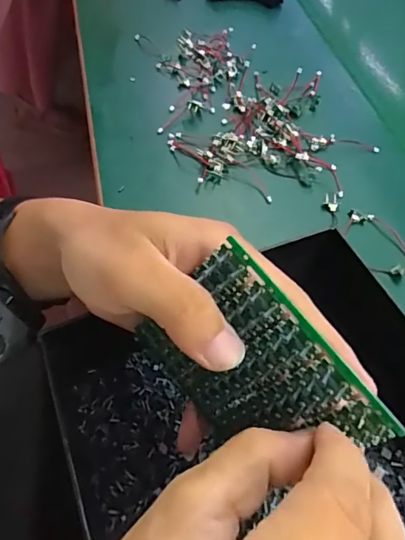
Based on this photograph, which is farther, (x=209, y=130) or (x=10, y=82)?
(x=10, y=82)

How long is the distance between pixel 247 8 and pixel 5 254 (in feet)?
1.635

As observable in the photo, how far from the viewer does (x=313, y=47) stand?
0.600 metres

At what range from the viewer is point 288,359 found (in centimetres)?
19.0

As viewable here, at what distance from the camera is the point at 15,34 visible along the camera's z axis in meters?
1.207

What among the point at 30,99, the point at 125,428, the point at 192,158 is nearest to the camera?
the point at 125,428

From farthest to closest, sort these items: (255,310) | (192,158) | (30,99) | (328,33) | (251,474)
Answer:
1. (30,99)
2. (328,33)
3. (192,158)
4. (255,310)
5. (251,474)

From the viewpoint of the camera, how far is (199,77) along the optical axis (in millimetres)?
504

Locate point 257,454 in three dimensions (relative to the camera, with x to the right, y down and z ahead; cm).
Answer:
(1.8, 6.1, 17.2)

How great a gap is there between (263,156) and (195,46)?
18.1 centimetres

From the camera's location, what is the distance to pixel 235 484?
0.166 meters

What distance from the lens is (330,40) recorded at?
59.4 centimetres

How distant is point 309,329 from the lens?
0.587 ft

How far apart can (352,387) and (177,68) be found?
0.428 meters

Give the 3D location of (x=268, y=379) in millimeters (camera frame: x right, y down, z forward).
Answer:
(25, 42, 200)

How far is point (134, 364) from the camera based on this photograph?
304mm

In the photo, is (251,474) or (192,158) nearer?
(251,474)

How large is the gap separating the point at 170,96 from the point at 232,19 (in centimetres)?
19.8

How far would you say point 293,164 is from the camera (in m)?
0.448

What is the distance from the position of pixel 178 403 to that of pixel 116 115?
0.311 m

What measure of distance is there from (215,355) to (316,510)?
0.059 m

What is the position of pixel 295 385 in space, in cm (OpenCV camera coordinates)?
(3.5, 4.3, 19.4)

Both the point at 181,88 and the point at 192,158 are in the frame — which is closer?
the point at 192,158
